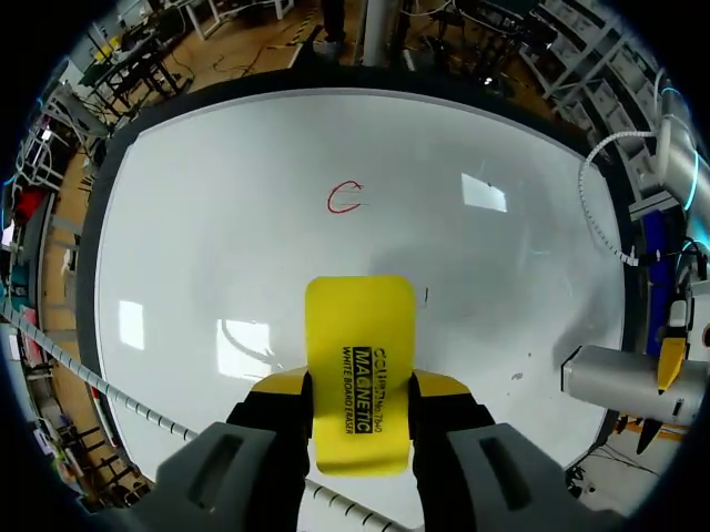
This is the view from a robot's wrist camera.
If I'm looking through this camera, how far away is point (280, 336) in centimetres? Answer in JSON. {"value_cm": 18.5}
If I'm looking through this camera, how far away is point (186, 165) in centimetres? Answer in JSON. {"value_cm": 19.9}
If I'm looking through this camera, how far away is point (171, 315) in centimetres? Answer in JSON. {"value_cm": 17.9}
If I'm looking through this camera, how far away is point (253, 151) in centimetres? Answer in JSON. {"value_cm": 20.4}
